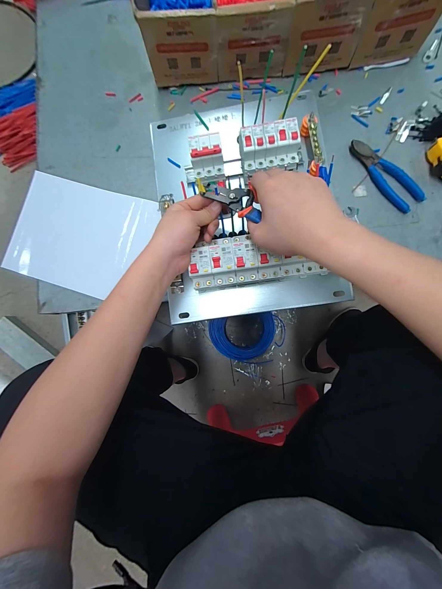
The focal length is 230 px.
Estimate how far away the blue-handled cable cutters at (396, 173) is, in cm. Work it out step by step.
Endpoints: (356, 139), (419, 202)
Real size ≈ 16.4 cm
Apparent size = √((419 − 356)² + (202 − 139)²) = 89 px
Distance = focal length × real size / apparent size = 230 × 16.4 / 89 = 42.4 cm
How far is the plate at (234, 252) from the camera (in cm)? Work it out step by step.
Endpoints: (227, 106), (264, 311)
Real size ≈ 36.4 cm
Apparent size = √((264 − 227)² + (311 − 106)²) = 208 px
Distance = focal length × real size / apparent size = 230 × 36.4 / 208 = 40.2 cm
